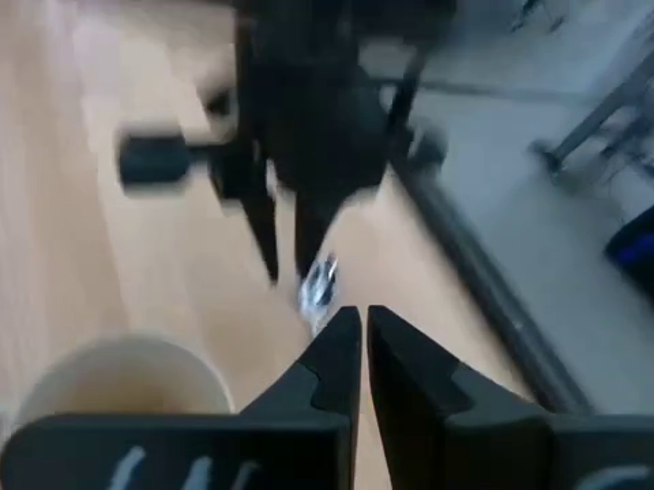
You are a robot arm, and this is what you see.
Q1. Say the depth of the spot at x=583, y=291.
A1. 175.0 cm or so.

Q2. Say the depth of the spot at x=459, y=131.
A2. 213.8 cm or so.

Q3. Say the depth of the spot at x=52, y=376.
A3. 15.8 cm or so.

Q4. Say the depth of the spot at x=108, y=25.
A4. 45.2 cm or so.

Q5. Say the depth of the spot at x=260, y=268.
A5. 34.6 cm or so.

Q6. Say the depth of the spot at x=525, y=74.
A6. 269.6 cm or so.

